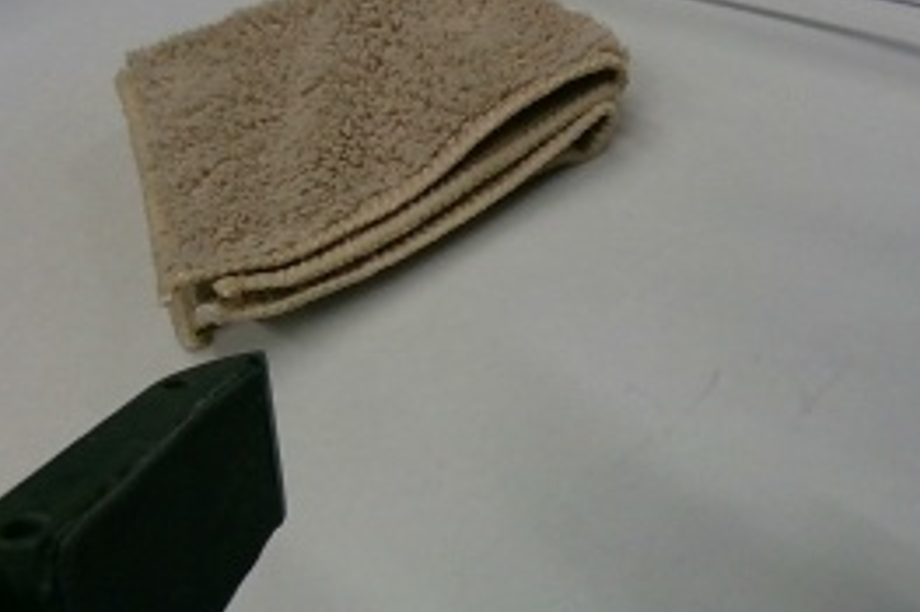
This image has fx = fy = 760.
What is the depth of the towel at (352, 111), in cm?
20.2
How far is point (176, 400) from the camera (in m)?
0.08
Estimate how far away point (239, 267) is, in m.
0.17
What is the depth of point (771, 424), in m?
0.14
